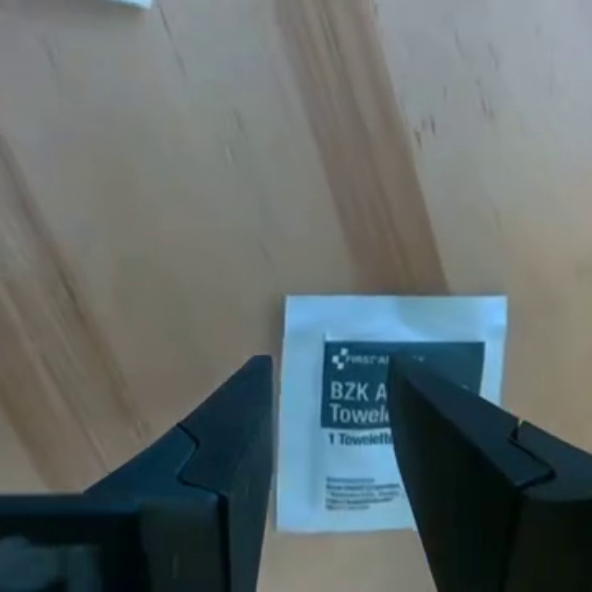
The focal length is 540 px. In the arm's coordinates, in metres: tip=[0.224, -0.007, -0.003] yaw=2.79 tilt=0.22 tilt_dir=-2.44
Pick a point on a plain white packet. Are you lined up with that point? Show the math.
Plain white packet: pixel (339, 487)
Going straight down, the gripper lands at: (335, 368)
Offset right in the picture ~ 0.001 m
Offset up in the picture ~ -0.029 m
Picture right, in the arm's axes = (cos(yaw), sin(yaw)) = (cos(2.79), sin(2.79)) = (-0.939, 0.344)
Picture up, in the arm's axes = (-sin(yaw), cos(yaw)) = (-0.344, -0.939)
Move = offset right * picture right + offset up * picture up = 0.001 * (-0.939, 0.344) + (-0.029) * (-0.344, -0.939) = (0.009, 0.028) m
New position = tip + move = (0.224, -0.007) + (0.009, 0.028) = (0.233, 0.021) m
Distance to move = sqrt(0.009**2 + 0.028**2) = 0.029 m
Lined up (within 0.02 m)? 0.029 >= 0.02, so no
